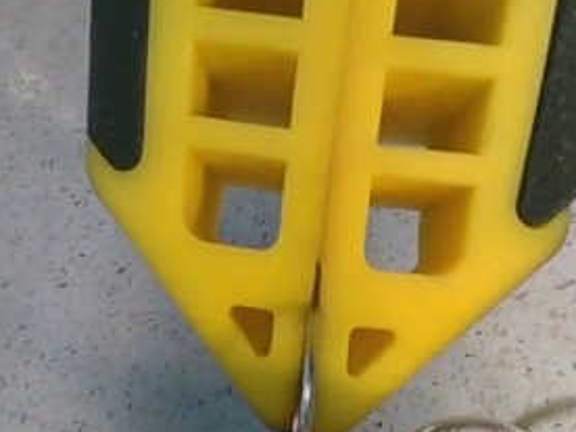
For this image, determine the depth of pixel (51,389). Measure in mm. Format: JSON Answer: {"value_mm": 327}
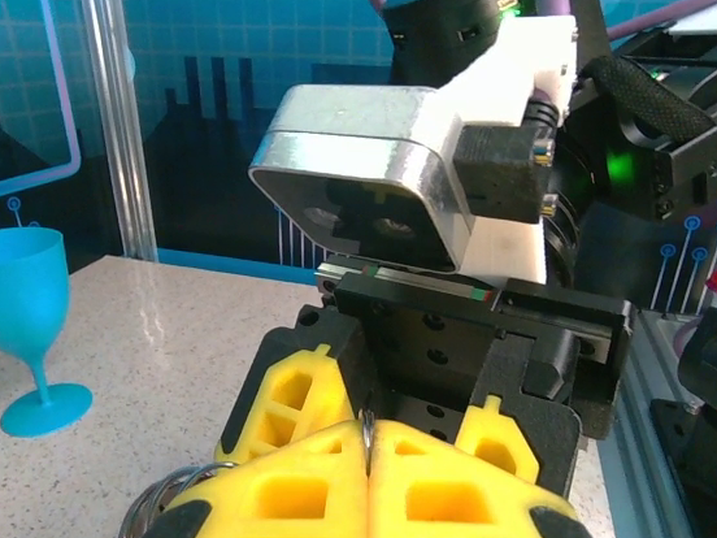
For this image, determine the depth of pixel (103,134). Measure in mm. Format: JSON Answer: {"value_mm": 761}
